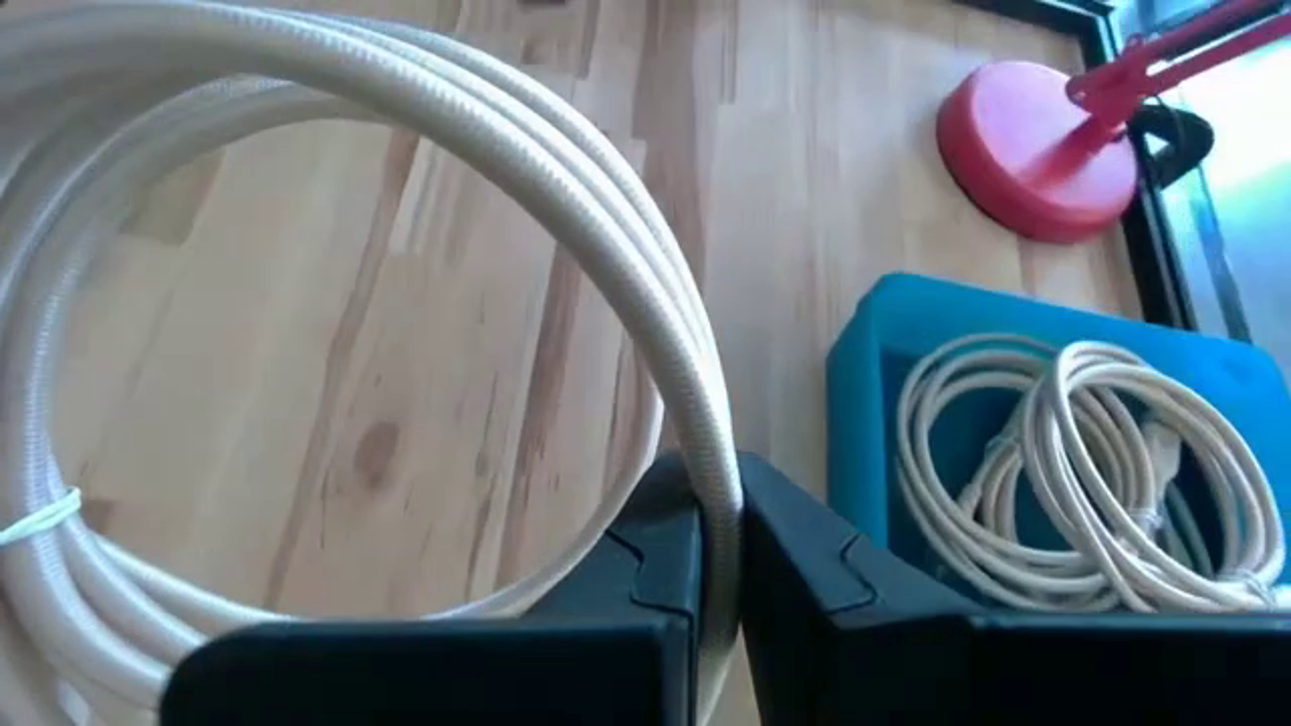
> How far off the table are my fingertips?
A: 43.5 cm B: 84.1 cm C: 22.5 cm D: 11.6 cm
C: 22.5 cm
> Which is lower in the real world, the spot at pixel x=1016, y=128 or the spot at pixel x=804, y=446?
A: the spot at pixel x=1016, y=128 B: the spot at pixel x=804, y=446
B: the spot at pixel x=804, y=446
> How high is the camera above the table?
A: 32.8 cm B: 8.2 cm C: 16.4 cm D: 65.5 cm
A: 32.8 cm
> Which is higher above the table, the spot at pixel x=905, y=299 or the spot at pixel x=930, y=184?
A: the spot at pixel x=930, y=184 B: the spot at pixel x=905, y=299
B: the spot at pixel x=905, y=299
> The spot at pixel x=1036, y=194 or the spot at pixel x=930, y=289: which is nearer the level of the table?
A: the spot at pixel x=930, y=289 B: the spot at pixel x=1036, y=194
B: the spot at pixel x=1036, y=194
